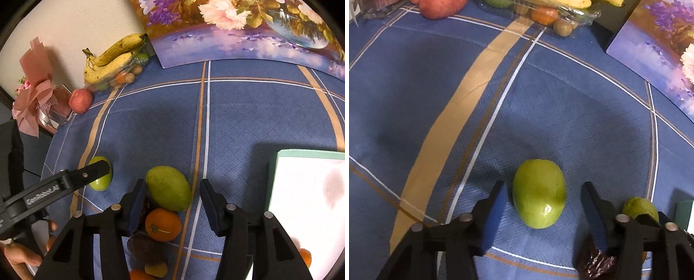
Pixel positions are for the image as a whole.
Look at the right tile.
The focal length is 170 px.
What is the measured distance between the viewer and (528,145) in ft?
0.486

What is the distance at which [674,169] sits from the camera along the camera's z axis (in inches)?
6.93

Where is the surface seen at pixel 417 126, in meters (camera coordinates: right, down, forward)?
(-0.093, -0.012, 0.133)

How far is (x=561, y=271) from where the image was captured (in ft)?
0.379

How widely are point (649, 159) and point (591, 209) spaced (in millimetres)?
142

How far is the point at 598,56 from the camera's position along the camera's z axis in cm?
21.5

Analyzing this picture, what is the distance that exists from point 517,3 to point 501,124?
0.186 meters

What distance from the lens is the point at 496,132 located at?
14.6cm

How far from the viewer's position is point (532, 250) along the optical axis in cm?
11.9

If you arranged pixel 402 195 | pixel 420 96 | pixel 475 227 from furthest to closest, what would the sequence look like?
pixel 420 96, pixel 402 195, pixel 475 227

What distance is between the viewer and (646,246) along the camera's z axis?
0.054m

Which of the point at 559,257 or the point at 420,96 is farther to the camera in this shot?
the point at 420,96

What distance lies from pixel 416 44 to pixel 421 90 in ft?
0.255

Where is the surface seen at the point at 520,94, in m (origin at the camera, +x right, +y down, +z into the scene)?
(-0.001, -0.044, 0.163)

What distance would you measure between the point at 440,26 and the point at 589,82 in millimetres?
213

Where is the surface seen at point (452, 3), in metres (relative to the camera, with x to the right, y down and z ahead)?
(-0.100, -0.179, 0.164)

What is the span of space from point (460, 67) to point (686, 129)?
387 mm

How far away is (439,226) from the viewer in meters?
0.073

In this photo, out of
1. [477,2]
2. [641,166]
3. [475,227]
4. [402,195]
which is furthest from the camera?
[477,2]

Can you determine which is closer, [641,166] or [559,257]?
[559,257]

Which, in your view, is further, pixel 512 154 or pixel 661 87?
pixel 661 87

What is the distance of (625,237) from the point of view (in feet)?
0.186

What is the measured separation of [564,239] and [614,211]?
0.224 feet
